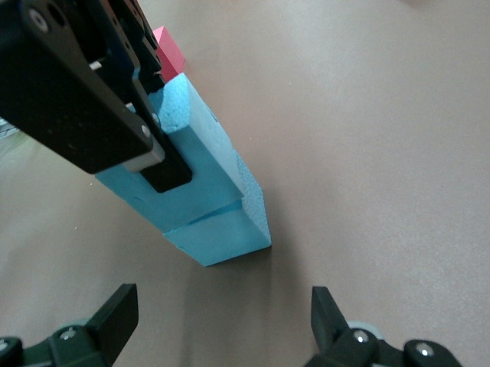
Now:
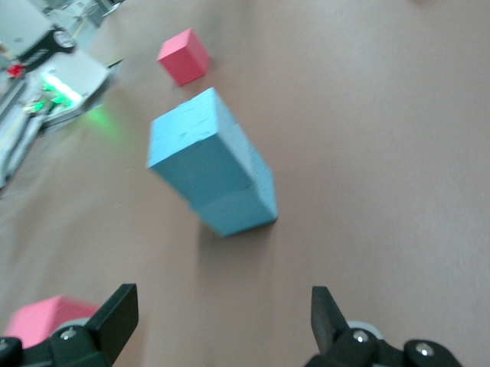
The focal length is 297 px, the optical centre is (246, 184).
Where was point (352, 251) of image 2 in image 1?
[369, 288]
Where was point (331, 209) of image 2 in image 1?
[338, 235]
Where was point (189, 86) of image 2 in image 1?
hidden
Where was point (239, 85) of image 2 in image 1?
[219, 89]
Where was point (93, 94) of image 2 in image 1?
hidden
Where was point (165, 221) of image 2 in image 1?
[133, 247]
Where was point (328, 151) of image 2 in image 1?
[327, 164]
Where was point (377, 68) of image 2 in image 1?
[377, 71]
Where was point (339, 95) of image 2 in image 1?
[335, 100]
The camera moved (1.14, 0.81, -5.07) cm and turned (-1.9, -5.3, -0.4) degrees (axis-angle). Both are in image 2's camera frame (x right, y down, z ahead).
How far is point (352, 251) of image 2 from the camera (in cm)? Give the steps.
Match in image 1: (369, 288)
Lens distortion: small
Corrected for the turn = (369, 288) rotated by (1.9, 5.3, 0.4) degrees = (400, 282)
Disparity in x = 400 - 352 = 48 px
Pixels from centre = 400 - 246 = 154 px
Depth = (focal length * move right - pixels from centre * move ahead) / disparity = (297 * 1.14 - 154 * (-5.07)) / 48 = (338.58 - (-780.78)) / 48 = 1119.36 / 48 = 23.3 cm
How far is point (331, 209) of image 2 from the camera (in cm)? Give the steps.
Match in image 1: (338, 235)
Lens distortion: small
Corrected for the turn = (338, 235) rotated by (1.9, 5.3, 0.4) degrees = (368, 227)
Disparity in x = 368 - 331 = 37 px
Pixels from centre = 368 - 246 = 122 px
Depth = (focal length * move right - pixels from centre * move ahead) / disparity = (297 * 1.14 - 122 * (-5.07)) / 37 = (338.58 - (-618.54)) / 37 = 957.12 / 37 = 25.9 cm
